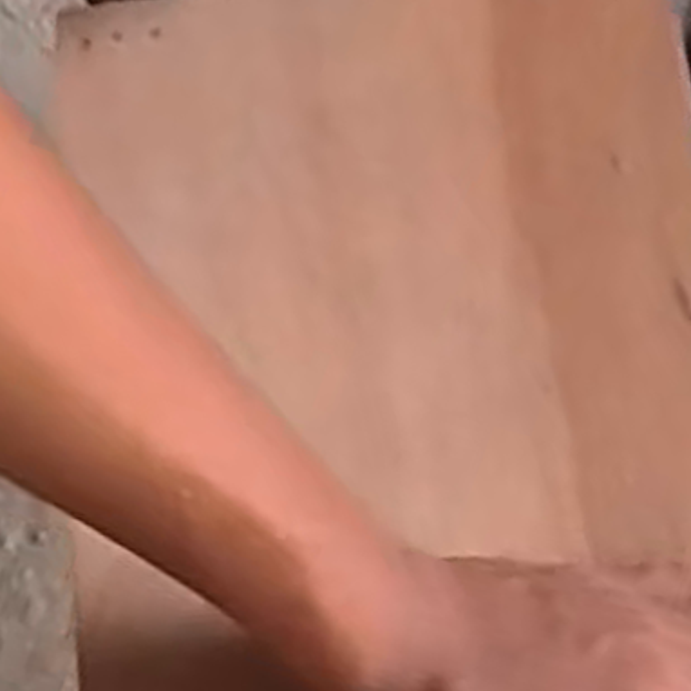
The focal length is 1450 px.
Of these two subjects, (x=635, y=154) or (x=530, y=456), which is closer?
(x=530, y=456)

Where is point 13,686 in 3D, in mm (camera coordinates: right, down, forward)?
(-153, 158, 668)

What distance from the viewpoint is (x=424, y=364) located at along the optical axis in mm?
470

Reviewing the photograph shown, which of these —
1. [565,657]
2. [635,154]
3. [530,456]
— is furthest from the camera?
[635,154]

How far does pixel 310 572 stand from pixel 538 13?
0.834ft

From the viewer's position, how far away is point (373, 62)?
1.696 feet

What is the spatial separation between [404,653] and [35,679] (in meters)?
0.34

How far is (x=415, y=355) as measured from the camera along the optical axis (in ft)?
1.54

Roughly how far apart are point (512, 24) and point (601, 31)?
0.104 ft

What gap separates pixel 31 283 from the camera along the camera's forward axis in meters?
0.31

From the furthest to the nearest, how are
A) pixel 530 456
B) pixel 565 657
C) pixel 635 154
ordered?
pixel 635 154, pixel 530 456, pixel 565 657

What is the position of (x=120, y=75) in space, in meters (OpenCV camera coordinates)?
(-0.081, -0.098, 0.536)

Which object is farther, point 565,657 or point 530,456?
point 530,456

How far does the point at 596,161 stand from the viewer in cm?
50.1

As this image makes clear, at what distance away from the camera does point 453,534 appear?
443mm

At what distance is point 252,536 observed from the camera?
35.3cm

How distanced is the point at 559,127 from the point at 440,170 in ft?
0.15

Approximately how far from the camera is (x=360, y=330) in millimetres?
477

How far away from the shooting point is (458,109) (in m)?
0.51

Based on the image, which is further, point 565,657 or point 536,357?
point 536,357

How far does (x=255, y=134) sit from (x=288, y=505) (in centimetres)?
18.9

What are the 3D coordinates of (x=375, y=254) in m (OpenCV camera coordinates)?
(0.010, -0.030, 0.486)

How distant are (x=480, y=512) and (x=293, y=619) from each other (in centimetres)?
9.3
